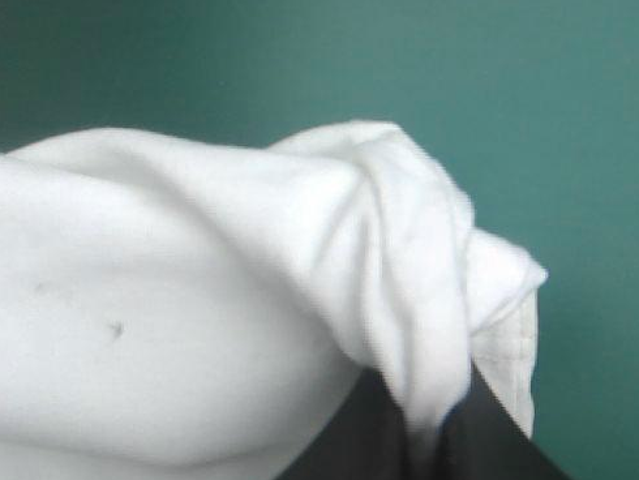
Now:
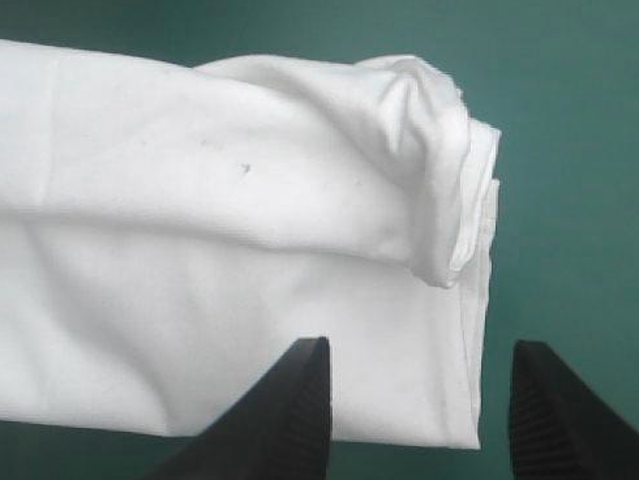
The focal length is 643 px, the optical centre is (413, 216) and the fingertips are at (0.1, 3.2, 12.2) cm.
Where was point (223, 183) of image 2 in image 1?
[80, 357]
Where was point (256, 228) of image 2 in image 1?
[143, 439]
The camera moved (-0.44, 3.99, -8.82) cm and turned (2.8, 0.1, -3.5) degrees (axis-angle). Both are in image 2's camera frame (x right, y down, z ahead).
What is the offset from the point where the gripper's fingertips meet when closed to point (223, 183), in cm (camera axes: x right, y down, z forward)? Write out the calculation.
Match in image 1: (80, 357)
Lens distortion: small
Corrected for the turn = (80, 357) rotated by (-2.8, -0.1, 3.5) degrees = (66, 369)
Disparity in y = 369 - 183 = 186 px
Pixels from centre = 369 - 216 = 153 px
Depth = (focal length * move down - pixels from centre * move ahead) / disparity = (643 * 3.99 - 153 * (-8.82)) / 186 = (2565.57 - (-1349.46)) / 186 = 3915.03 / 186 = 21.0 cm
Right of the camera = (x - centre x) * depth / focal length = (223 - 413) * 21.0 / 643 = -6.2 cm
Down from the camera = (y - centre y) * depth / focal length = (183 - 216) * 21.0 / 643 = -1.1 cm
From the fingertips = (right, down, depth) - fingertips = (-6.2, -1.1, 21.0) - (0.1, 3.2, 12.2) = (-6.3, -4.3, 8.8) cm
If I closed now, would that point be between the fingertips? no
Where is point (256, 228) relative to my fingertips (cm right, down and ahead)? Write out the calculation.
Match in image 1: (143, 439)
Lens distortion: small
Corrected for the turn = (143, 439) rotated by (-2.8, -0.1, 3.5) degrees = (123, 458)
Disparity in y = 458 - 228 = 230 px
Pixels from centre = 458 - 216 = 242 px
Depth = (focal length * move down - pixels from centre * move ahead) / disparity = (643 * 3.99 - 242 * (-8.82)) / 230 = (2565.57 - (-2134.44)) / 230 = 4700.01 / 230 = 20.4 cm
Right of the camera = (x - centre x) * depth / focal length = (256 - 413) * 20.4 / 643 = -5.0 cm
Down from the camera = (y - centre y) * depth / focal length = (228 - 216) * 20.4 / 643 = 0.4 cm
From the fingertips = (right, down, depth) - fingertips = (-5.0, 0.4, 20.4) - (0.1, 3.2, 12.2) = (-5.1, -2.8, 8.2) cm
If I closed now, would that point be between the fingertips? no
